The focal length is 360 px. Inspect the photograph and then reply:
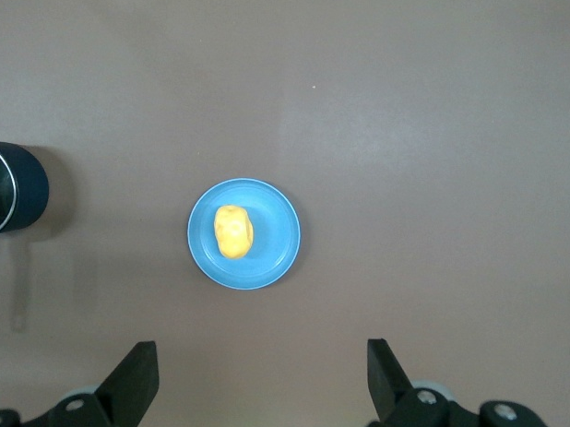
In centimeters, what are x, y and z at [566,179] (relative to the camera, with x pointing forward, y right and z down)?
(61.9, 49.5, -6.0)

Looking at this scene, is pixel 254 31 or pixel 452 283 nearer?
pixel 254 31

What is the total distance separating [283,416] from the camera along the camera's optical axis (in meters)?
0.69

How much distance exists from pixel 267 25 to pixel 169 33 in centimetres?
17.1

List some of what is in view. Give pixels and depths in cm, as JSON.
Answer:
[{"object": "plate", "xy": [270, 256], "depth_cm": 64.5}, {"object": "potato", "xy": [233, 232], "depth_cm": 58.9}]

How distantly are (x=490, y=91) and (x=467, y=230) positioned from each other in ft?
0.79

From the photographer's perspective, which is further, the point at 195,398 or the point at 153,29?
the point at 195,398

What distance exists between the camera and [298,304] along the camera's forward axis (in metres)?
0.67

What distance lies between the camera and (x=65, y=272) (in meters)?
0.67

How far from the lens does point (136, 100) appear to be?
2.067ft

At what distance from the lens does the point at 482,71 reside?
1.979ft

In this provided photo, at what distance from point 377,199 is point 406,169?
0.238 feet

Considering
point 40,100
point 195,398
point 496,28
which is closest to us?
point 496,28

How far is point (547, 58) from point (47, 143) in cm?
88.5

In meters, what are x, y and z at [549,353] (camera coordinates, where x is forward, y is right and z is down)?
(0.658, 0.495, 0.263)

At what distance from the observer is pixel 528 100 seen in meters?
0.61

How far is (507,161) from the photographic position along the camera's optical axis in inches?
24.38

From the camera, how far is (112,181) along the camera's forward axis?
650mm
